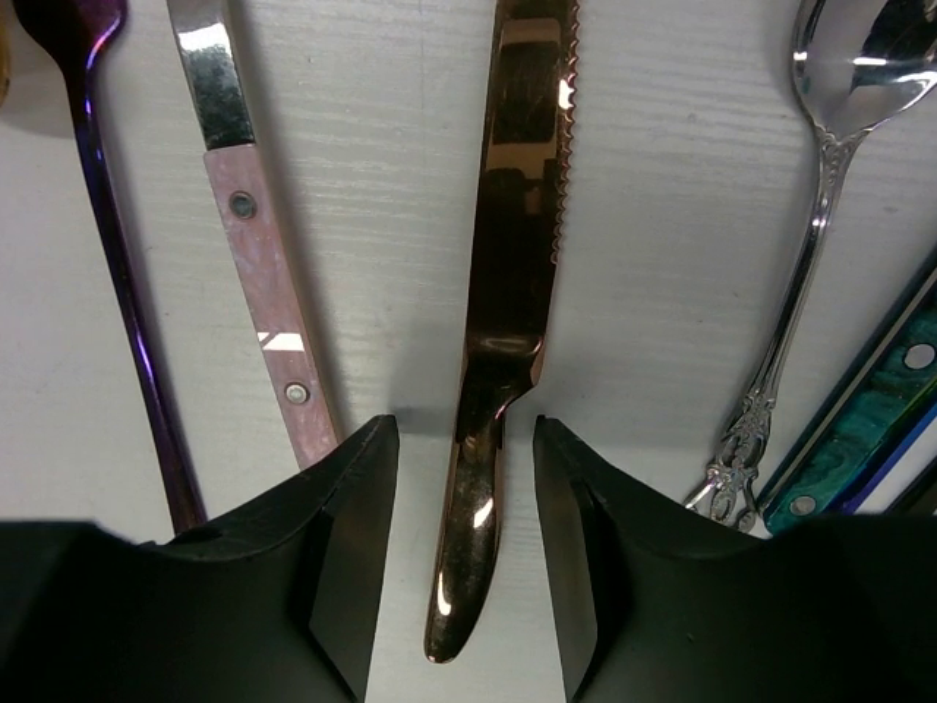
Going 30 mm along the direction the fingers point: short of the dark fork @ (x=76, y=30) still? Write 1 for yes and 0 for no.
1
How far away along the pointing direction is the silver spoon @ (x=864, y=54) from the gripper fingertips? Answer in mm. Reply in plain English.
About 25 mm.
The silver spoon @ (x=864, y=54) sits on which side of the fingers, left or right? Reply in plain English.
Going by the photo, right.
What distance along the pointing axis separates the jaws from the copper knife @ (x=529, y=113)? Answer in mm. Reply in plain English.
About 32 mm along the axis.
Is the copper knife @ (x=529, y=113) left or right of the gripper, and by how much? Answer in mm. Reply in plain English.
13 mm right to line up with the copper knife @ (x=529, y=113).
Does the dark fork @ (x=76, y=30) lie on the left-hand or right-hand side of the gripper? Reply in plain English.
Left!
